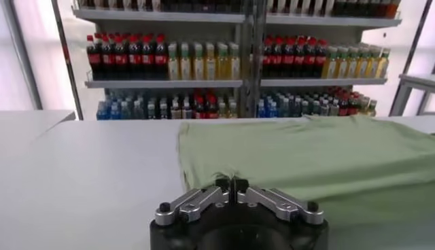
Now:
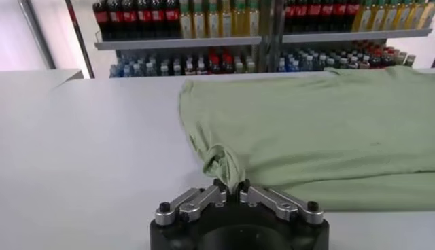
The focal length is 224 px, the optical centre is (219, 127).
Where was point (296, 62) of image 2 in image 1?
[274, 104]
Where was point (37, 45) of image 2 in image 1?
[25, 81]
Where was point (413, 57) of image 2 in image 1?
[375, 101]
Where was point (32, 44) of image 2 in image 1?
[21, 80]
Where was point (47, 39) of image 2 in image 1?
[36, 76]
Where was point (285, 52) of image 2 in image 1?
[264, 94]
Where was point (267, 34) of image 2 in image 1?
[247, 78]
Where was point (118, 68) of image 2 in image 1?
[106, 105]
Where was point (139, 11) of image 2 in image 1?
[130, 55]
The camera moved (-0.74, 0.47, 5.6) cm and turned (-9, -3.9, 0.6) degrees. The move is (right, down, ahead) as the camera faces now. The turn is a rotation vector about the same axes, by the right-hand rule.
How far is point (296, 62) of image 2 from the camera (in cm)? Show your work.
Match in image 1: (274, 104)
Lens distortion: small
Without the rotation = (274, 104) rotated by (9, 3.9, -0.6) degrees = (292, 66)
Shift in x = 292 - 296 = -4 px, too small to triangulate
Depth by eye ≈ 129.0 cm
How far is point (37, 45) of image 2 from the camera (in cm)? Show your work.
Match in image 1: (25, 81)
Lens distortion: small
Without the rotation = (25, 81) rotated by (9, 3.9, -0.6) degrees = (42, 48)
Shift in x = 42 - 37 = 5 px, too small to triangulate
Depth by eye ≈ 158.6 cm
